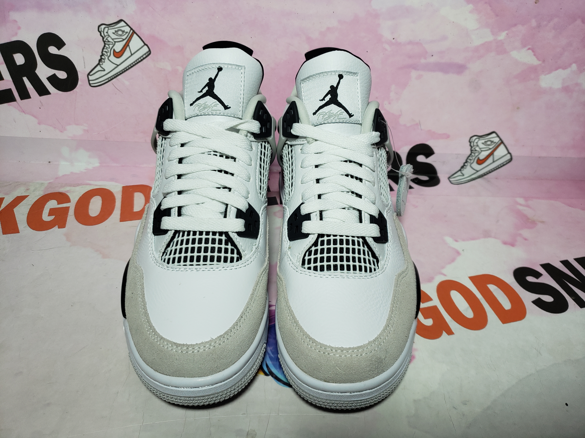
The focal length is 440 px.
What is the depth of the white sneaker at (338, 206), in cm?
33.6
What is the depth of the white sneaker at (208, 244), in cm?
32.7
